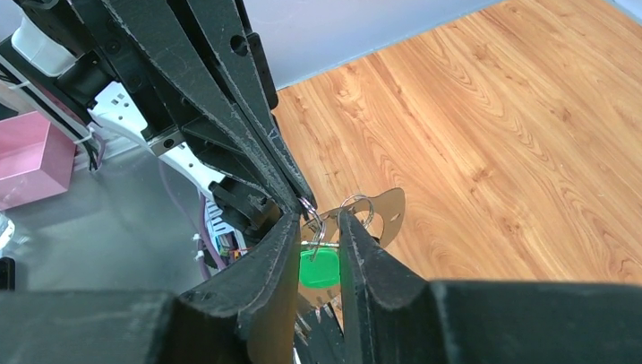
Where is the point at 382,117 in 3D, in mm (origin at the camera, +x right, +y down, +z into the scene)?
(107, -112, 661)

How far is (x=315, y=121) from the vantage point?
67.7cm

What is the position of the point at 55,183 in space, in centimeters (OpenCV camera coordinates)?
(-45.0, 0.2, 64.5)

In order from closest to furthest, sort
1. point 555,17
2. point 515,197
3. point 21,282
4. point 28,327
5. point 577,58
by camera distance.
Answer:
1. point 28,327
2. point 515,197
3. point 21,282
4. point 577,58
5. point 555,17

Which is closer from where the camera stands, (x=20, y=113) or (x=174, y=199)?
(x=174, y=199)

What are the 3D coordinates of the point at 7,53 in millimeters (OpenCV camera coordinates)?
(-344, -141, 413)

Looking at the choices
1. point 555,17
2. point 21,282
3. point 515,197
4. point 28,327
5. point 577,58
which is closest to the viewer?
point 28,327

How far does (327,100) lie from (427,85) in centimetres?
18.1

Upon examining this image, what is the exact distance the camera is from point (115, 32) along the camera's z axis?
0.160 meters

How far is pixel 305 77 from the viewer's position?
0.782m

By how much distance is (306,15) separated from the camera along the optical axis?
0.678 meters

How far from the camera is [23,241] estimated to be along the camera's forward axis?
0.632m

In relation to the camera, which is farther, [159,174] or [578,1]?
[578,1]

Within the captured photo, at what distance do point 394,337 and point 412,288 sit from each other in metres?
0.027

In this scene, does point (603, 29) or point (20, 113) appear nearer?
point (603, 29)

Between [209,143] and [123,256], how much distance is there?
0.472 m

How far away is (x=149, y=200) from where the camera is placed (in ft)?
2.098

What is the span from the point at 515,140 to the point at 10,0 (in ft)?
2.434

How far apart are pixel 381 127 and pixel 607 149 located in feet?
1.113

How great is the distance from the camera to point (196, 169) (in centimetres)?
46.3

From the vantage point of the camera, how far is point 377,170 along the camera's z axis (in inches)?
24.00

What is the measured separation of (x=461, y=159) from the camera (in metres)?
0.599

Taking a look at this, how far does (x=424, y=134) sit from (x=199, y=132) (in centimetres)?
49.8
